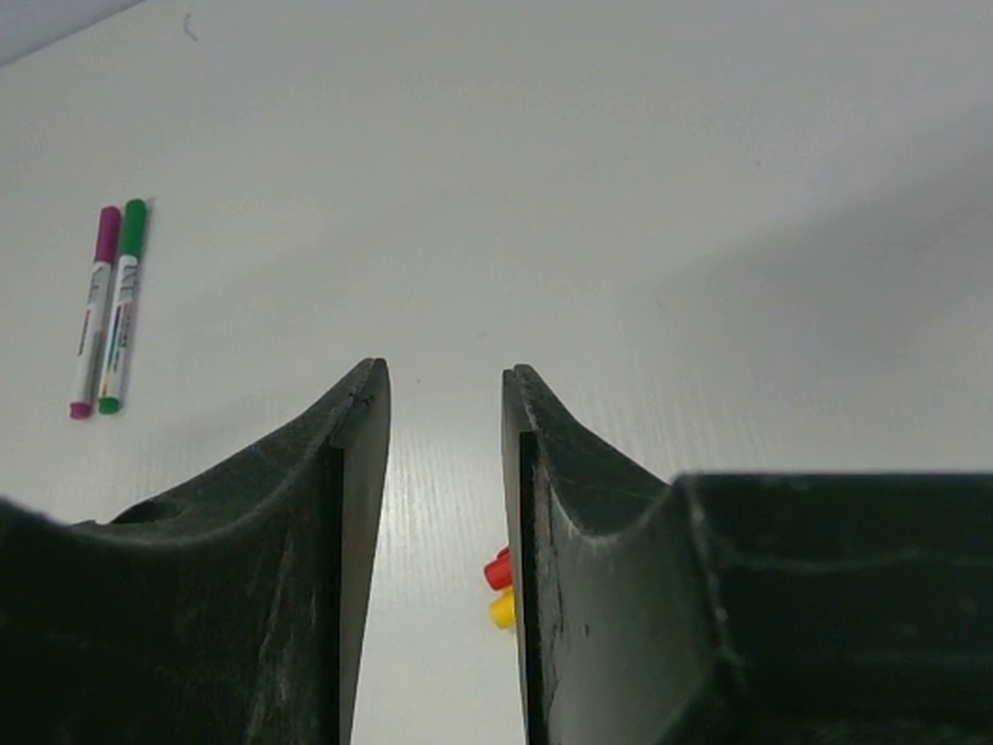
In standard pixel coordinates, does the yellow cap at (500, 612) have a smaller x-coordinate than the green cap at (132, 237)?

No.

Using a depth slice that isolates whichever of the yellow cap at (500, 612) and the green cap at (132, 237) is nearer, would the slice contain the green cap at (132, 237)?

No.

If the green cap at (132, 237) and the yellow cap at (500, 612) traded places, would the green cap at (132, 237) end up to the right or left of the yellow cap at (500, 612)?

Right.

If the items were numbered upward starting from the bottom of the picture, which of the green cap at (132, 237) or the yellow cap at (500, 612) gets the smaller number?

The yellow cap.

